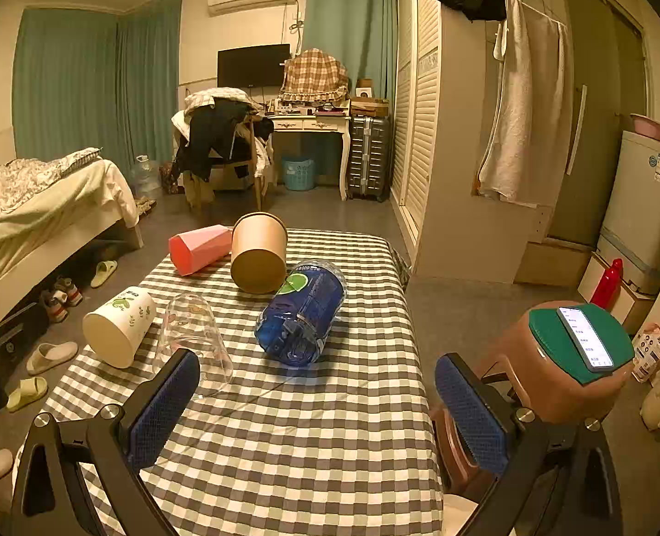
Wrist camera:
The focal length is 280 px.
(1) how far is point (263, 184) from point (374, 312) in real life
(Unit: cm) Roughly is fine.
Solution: About 208 cm.
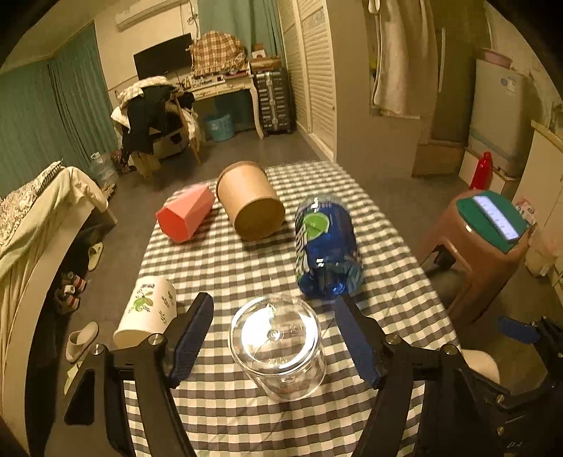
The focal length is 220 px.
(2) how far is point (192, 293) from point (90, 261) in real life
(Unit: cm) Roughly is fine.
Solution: About 140 cm.
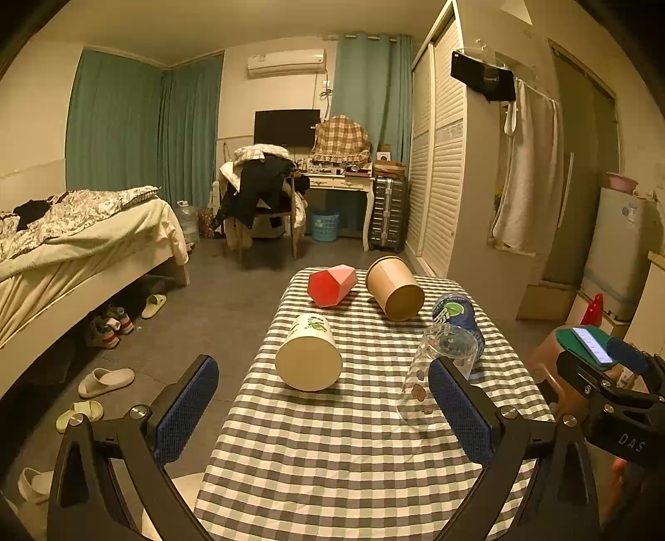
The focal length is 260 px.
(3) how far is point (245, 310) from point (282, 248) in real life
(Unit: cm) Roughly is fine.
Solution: About 113 cm.
